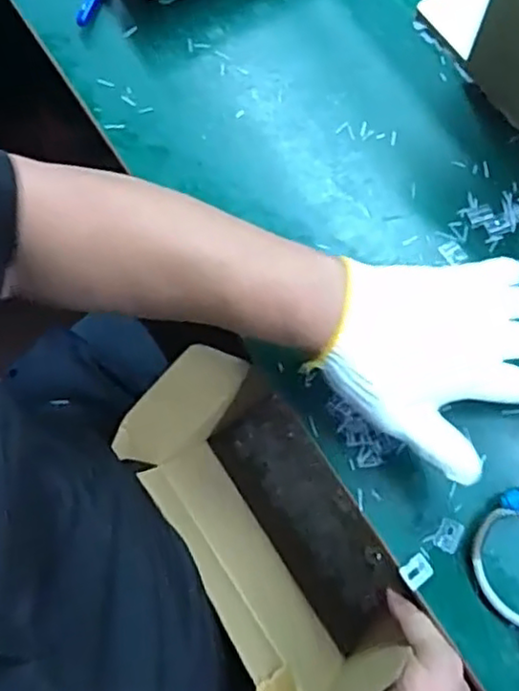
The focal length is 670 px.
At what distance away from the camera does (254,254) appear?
0.40 meters

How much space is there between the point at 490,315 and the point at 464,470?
110 mm

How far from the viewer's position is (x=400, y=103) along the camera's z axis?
556 millimetres

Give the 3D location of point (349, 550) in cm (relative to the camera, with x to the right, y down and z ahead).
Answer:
(8.8, 19.4, 65.6)

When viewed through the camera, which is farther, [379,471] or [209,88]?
[209,88]

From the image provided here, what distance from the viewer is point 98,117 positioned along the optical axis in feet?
1.85

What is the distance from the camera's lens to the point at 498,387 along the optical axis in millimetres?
447

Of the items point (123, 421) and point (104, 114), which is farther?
point (104, 114)

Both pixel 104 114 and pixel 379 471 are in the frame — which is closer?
pixel 379 471

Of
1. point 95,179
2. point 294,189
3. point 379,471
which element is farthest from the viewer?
point 294,189

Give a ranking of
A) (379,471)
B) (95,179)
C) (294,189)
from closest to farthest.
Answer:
(95,179), (379,471), (294,189)

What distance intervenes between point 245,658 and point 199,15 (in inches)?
20.70

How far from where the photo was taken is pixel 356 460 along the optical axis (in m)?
0.48

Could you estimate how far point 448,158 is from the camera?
0.54m

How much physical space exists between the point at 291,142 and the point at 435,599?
14.51 inches

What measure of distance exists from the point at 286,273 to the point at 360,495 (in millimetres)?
177

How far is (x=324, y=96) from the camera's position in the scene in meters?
0.56

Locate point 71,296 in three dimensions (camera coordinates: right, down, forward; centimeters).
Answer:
(-11.8, -3.3, 43.9)

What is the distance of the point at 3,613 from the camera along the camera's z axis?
0.988 ft

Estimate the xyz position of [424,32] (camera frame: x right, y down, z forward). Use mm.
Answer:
(150, -286, 573)

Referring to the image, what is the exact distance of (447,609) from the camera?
1.511ft

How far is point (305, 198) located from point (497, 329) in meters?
0.19

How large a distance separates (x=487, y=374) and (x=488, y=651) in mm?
183
